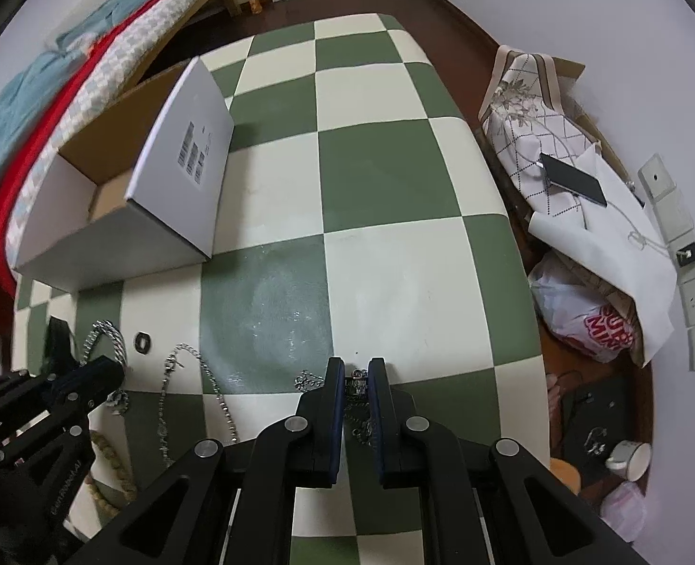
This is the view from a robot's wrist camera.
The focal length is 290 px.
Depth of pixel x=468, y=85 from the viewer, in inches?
about 29.8 inches

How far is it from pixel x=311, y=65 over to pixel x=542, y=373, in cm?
about 28.1 centimetres

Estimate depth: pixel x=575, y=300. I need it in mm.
about 406 millimetres

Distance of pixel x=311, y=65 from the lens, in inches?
about 8.0 inches

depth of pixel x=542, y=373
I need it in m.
about 0.116 metres

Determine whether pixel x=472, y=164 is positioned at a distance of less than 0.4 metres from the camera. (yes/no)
yes

